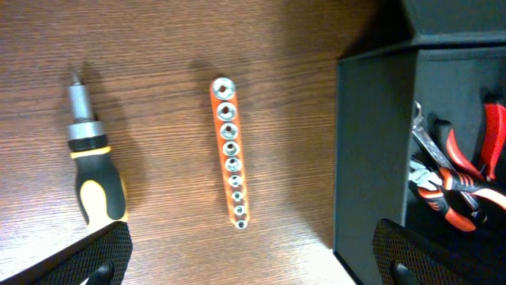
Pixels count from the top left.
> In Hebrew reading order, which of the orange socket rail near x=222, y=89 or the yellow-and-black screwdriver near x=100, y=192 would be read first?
The orange socket rail.
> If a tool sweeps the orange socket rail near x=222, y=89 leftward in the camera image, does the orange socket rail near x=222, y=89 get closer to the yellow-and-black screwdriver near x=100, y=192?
Yes.
